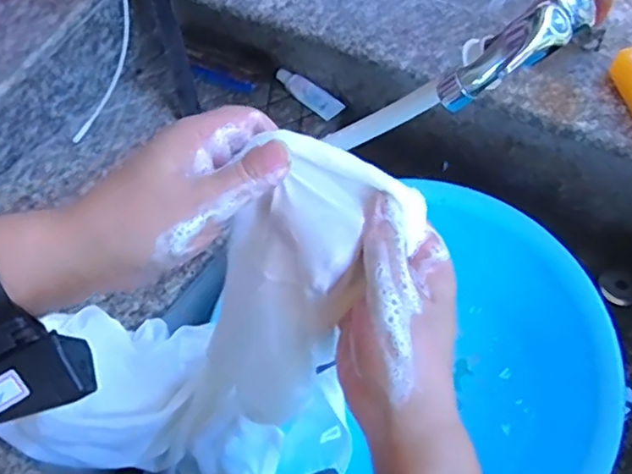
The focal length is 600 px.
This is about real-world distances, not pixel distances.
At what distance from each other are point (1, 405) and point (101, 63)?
52.1 cm

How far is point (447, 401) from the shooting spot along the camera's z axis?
0.921 ft

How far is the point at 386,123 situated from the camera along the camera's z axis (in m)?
0.505

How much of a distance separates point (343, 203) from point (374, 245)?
0.083 ft

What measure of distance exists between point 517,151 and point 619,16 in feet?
0.541

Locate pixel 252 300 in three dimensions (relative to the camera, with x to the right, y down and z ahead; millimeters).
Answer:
(-40, 41, 386)

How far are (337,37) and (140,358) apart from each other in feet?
1.171

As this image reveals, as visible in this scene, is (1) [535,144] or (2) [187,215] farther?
(1) [535,144]

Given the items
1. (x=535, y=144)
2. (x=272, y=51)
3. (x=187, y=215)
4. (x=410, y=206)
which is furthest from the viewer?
(x=272, y=51)

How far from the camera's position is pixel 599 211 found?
667mm

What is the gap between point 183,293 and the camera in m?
0.581

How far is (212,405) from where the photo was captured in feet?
1.645

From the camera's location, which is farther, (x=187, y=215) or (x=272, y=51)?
(x=272, y=51)

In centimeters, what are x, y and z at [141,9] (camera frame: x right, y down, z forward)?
(-21.0, -27.4, 73.4)

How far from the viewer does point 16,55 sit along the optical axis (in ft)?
2.040

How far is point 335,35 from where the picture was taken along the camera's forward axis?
0.602m

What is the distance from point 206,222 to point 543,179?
19.98 inches

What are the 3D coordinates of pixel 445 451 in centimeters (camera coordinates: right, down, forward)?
(6.0, 9.9, 27.5)

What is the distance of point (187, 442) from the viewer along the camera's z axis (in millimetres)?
520

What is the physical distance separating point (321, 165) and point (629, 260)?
1.717ft

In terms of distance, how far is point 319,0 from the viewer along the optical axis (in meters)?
0.623

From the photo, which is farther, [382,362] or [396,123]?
[396,123]

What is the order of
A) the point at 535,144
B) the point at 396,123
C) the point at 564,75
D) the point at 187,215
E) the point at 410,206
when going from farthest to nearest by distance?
the point at 535,144
the point at 564,75
the point at 396,123
the point at 410,206
the point at 187,215
